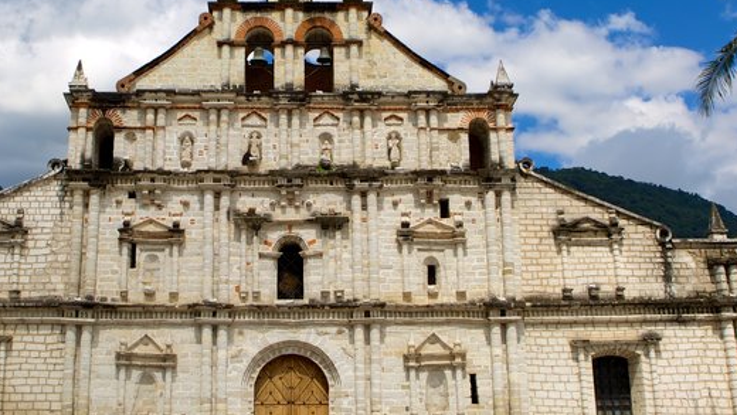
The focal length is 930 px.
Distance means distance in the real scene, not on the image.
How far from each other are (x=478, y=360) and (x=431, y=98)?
7785mm

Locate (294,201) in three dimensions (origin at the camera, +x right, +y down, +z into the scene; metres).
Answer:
(-2.19, -0.18, 27.20)

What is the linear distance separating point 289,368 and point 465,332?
5.04 metres

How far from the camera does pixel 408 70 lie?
28725 millimetres

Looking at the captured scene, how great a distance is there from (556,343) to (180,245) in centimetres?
1098

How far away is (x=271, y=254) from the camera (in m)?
26.9

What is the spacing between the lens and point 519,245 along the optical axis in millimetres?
27480

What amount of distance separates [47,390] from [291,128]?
1005 cm

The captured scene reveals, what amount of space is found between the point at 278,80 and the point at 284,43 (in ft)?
3.93

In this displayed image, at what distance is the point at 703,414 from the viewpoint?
2675 cm

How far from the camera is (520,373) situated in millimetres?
26420

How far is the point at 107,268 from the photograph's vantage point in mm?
26219

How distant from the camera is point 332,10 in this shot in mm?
28792

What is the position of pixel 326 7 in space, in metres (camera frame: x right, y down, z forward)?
(-1.31, -6.25, 28.78)

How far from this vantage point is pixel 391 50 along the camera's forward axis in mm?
28811

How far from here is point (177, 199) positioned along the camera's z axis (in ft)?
88.1

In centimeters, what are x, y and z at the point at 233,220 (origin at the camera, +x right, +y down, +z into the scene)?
(-392, 36, 2683)

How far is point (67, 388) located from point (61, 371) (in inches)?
19.3
